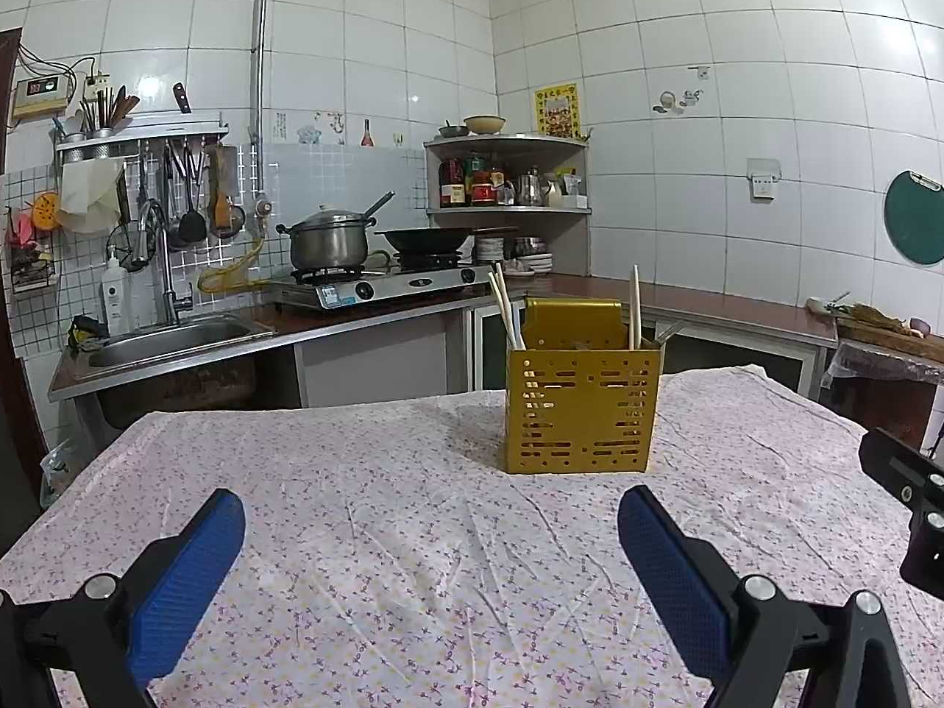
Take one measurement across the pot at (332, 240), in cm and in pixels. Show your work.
Physical size ≈ 18.8 cm
Opposite edges: (335, 209), (349, 269)
Size in the image = √((349 − 335)² + (269 − 209)²) = 62 px
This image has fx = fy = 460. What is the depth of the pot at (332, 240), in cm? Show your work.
Distance from the camera = focal length × physical size / size in the image = 460 × 18.8 / 62 = 139.5 cm
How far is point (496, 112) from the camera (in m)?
2.188
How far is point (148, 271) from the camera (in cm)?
127.4
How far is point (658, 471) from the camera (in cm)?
42.7
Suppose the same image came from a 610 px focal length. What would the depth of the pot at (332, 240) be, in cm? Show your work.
Distance from the camera = focal length × physical size / size in the image = 610 × 18.8 / 62 = 185.0 cm
